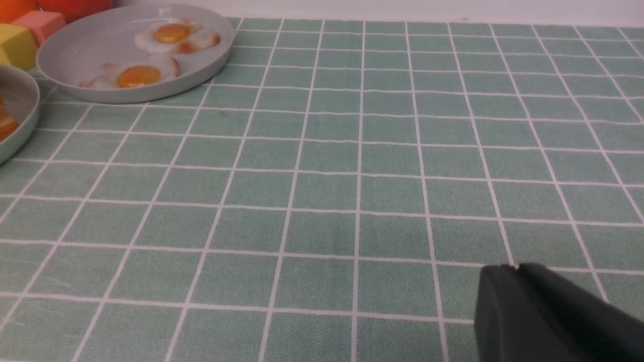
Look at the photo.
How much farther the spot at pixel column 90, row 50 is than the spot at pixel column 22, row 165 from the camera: 12.3 cm.
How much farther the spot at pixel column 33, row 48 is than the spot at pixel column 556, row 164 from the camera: 9.6 cm.
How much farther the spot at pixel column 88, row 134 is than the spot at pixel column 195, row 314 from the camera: 12.3 cm.
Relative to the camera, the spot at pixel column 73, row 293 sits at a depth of 26.9 cm.
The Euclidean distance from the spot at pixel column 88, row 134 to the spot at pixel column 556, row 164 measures 37.8 cm.
